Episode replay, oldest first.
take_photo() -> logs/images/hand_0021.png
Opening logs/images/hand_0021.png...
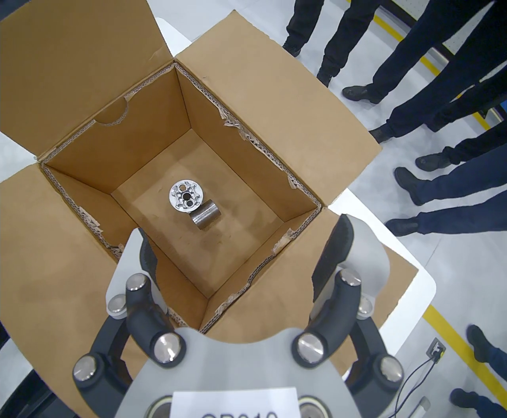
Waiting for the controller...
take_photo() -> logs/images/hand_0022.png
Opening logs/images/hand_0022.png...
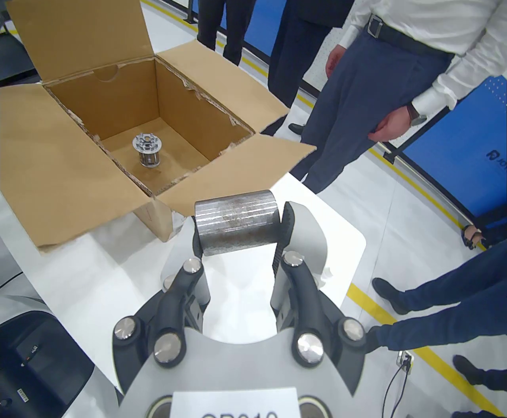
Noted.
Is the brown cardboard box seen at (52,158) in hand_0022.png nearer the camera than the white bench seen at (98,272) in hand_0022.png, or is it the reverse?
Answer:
The nearer one is the brown cardboard box.
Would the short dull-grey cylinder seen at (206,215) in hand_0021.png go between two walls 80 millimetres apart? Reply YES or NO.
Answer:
YES
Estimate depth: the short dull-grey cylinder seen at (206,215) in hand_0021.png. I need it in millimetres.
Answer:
It's 346 millimetres away.
